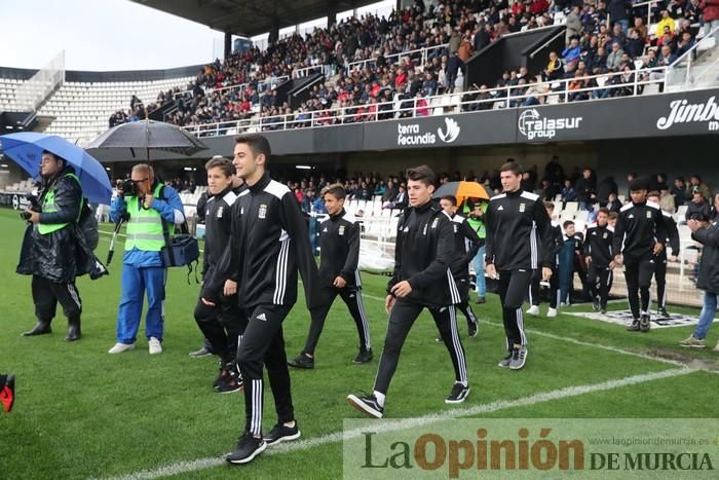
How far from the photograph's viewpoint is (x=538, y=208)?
640cm

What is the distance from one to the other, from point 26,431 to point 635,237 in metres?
7.14

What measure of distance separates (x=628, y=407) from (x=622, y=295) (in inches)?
287

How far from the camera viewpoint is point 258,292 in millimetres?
4000

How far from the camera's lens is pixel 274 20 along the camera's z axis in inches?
1555

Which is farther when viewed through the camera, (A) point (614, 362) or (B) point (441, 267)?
(A) point (614, 362)

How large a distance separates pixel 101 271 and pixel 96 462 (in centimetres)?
354

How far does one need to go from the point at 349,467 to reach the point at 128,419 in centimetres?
171

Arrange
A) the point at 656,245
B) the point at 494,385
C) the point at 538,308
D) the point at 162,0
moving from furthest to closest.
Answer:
the point at 162,0, the point at 538,308, the point at 656,245, the point at 494,385

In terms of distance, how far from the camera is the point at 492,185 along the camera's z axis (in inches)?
781

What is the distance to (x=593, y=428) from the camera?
4.56m

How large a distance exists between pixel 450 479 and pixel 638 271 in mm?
5750

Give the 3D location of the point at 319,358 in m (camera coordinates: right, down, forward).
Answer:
(-0.40, 1.20, 6.63)

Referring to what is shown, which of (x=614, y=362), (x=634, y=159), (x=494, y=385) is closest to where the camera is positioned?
(x=494, y=385)

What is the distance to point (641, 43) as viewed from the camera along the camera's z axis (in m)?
16.1

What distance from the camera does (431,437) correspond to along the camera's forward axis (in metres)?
4.34

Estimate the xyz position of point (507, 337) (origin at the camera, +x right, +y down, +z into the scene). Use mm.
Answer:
(1460, 960, 6406)

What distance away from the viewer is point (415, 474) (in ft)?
12.4

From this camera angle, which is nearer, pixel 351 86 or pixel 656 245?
pixel 656 245

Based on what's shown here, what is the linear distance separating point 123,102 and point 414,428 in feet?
161

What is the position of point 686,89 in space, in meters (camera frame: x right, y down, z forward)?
(6.96, -3.19, 13.85)

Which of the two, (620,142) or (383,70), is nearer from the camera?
(620,142)

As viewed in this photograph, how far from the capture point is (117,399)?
16.4ft
